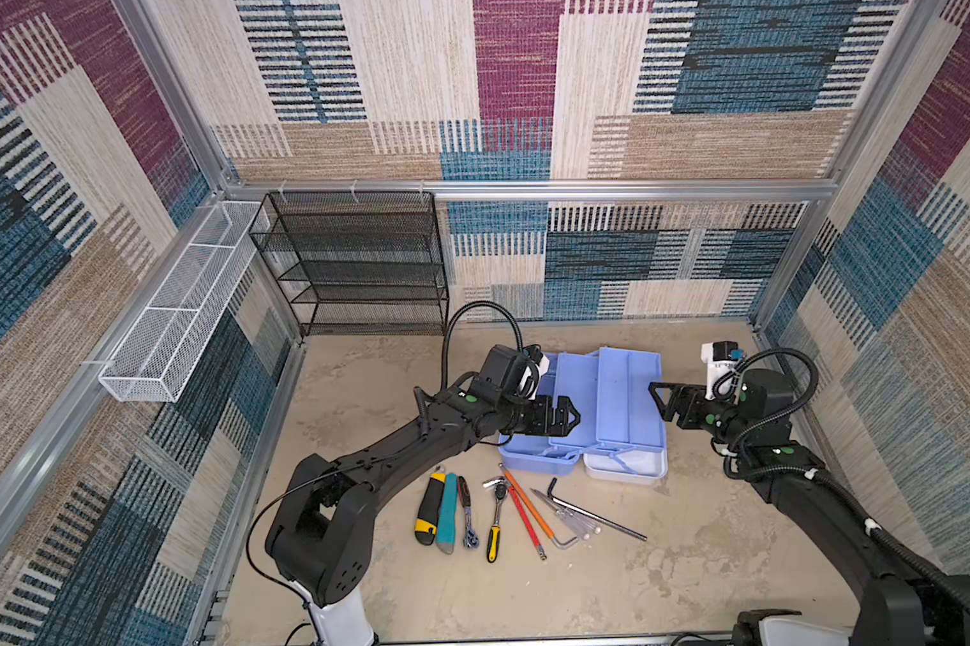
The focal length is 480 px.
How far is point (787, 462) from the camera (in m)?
0.61
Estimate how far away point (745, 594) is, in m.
0.83
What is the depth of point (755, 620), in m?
0.67
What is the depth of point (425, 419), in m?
0.58
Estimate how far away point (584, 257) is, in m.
1.14
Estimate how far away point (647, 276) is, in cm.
117.6
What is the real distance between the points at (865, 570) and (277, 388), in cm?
116.3
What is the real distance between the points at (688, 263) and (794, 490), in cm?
71.3
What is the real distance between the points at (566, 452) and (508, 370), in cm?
28.5
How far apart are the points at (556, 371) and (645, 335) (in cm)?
33.1
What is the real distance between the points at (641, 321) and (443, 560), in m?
0.77
